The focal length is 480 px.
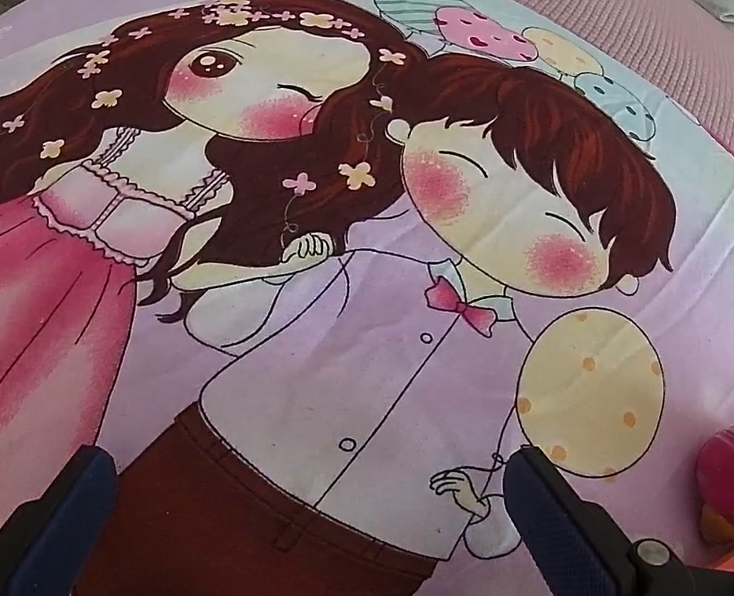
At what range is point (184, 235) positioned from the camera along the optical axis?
0.482 feet

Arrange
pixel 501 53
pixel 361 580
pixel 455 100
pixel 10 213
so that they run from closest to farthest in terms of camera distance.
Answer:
pixel 361 580 → pixel 10 213 → pixel 455 100 → pixel 501 53

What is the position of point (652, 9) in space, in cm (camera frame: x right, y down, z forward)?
(32.3, -31.4, 38.9)

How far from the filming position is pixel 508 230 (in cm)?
17.2

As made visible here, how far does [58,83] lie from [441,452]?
0.215 m

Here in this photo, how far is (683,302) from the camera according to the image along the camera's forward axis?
0.174 metres

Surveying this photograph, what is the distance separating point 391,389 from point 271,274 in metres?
0.051

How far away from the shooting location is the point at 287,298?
14.5 cm

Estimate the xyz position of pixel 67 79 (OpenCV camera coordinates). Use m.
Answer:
(-0.131, -0.101, 0.171)

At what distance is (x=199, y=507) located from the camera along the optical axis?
0.109m

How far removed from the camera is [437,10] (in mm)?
247

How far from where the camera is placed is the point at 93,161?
15.5 cm

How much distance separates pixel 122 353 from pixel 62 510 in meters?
0.057

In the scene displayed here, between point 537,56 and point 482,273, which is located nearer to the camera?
point 482,273

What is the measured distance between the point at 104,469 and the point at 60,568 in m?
0.030

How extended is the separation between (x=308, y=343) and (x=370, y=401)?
0.081 ft

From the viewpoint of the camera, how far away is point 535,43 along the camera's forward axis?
0.835 ft

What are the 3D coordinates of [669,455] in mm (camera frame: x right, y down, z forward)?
(112, 55, 144)

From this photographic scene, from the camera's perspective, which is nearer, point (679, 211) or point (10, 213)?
point (10, 213)

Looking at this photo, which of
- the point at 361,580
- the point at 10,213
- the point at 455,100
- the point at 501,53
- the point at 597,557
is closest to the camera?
the point at 597,557

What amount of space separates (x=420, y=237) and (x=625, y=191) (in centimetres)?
11.2

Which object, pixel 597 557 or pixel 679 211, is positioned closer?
pixel 597 557

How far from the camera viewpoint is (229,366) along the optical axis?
0.427ft
